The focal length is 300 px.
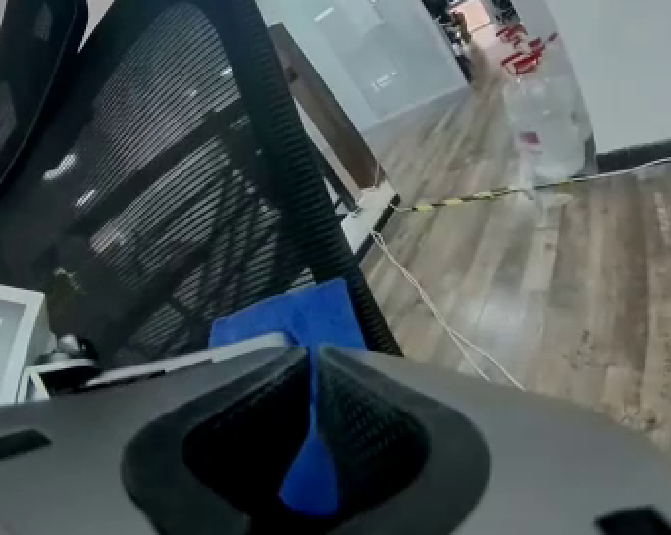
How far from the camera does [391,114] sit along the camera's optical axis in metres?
3.33

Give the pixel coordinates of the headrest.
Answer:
(2,106)

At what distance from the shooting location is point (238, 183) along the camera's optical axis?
19.5cm

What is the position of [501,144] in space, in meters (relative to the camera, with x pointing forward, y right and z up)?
(1.526, 0.987, 0.683)

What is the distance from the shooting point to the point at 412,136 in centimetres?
245.9

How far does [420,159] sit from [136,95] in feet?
6.94

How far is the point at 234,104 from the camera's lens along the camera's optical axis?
17.3 cm

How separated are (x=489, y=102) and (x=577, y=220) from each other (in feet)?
5.29

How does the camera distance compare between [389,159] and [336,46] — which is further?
[336,46]

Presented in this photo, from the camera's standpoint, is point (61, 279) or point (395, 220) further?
point (395, 220)

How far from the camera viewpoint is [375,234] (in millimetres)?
1626

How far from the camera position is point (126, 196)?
21.7cm

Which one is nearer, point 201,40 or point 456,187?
point 201,40

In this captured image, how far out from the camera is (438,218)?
1438 millimetres

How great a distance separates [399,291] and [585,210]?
78.8 cm

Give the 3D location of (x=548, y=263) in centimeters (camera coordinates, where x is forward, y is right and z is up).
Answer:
(90.2, 71.2, -1.3)

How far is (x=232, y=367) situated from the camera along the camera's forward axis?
89 millimetres

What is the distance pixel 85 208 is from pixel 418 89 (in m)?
3.48
